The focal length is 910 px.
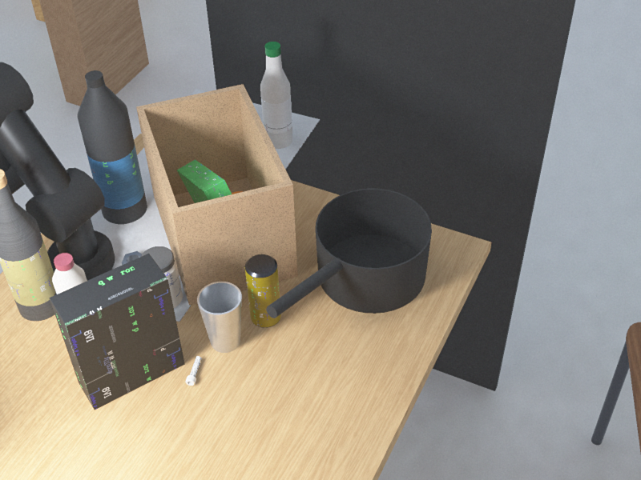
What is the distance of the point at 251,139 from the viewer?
167.5 cm

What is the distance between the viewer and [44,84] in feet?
11.742

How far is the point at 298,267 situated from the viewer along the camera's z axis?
1.651 metres

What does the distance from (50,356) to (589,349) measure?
5.382ft

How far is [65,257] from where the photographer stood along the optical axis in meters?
1.488

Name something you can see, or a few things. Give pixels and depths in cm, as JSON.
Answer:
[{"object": "pot", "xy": [368, 243], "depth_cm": 168.6}, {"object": "bolt", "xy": [194, 372], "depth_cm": 147.3}]

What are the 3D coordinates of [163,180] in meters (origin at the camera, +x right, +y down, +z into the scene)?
(-0.259, -0.098, 1.489)

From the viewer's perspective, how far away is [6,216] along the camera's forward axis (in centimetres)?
142.1

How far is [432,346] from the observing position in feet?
4.978

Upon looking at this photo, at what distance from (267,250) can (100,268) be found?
30.7 cm

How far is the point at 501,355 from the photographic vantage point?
2.391 metres

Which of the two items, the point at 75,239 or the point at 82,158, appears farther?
the point at 82,158

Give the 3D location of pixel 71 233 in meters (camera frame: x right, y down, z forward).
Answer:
(-0.421, -0.012, 1.535)

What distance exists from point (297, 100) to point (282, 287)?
0.649m

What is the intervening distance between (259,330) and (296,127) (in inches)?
22.04

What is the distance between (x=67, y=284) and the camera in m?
1.493

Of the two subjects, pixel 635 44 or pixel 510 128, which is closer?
pixel 510 128

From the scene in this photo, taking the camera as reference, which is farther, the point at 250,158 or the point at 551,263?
the point at 551,263
